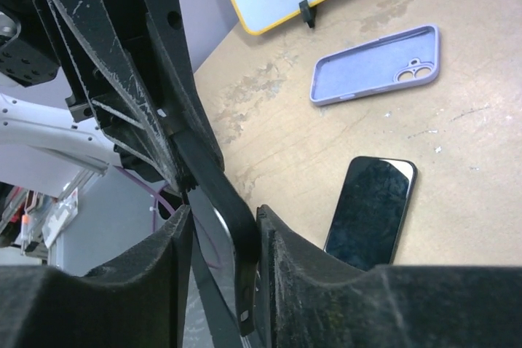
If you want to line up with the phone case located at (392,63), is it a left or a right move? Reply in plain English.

That's right.

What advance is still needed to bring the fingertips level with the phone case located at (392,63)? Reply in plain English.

26.0 cm more.

